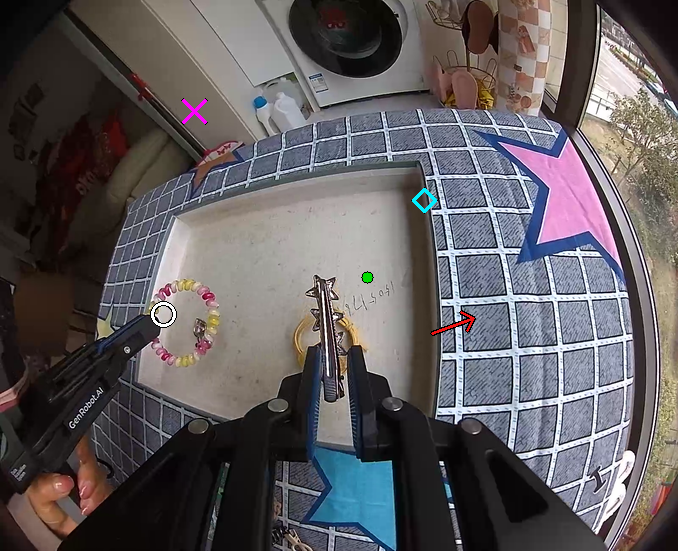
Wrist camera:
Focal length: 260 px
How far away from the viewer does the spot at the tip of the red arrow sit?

6.5 in

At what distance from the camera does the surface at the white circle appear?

10.1 in

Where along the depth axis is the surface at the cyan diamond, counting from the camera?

7.2 in

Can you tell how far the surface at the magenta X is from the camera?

30.3 in

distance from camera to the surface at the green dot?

7.8 in

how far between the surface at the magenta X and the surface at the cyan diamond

42.8 in

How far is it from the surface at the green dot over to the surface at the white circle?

9.2 in

